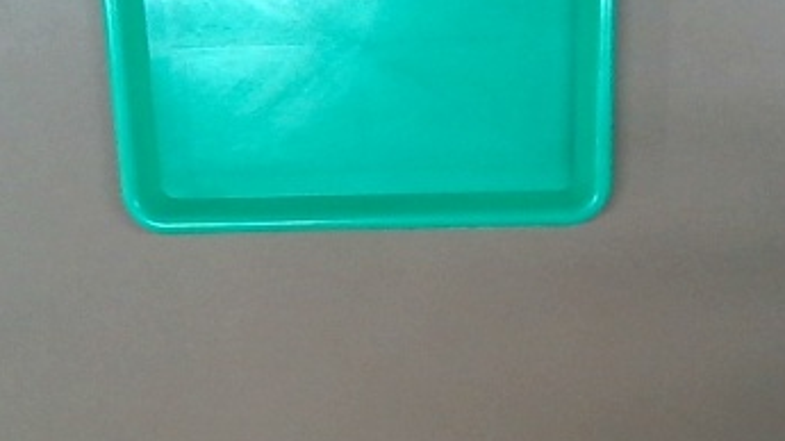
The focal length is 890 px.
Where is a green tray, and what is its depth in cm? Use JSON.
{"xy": [365, 28], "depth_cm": 60.6}
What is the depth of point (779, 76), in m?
0.616
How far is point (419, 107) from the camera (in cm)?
61.9
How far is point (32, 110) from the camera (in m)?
0.619
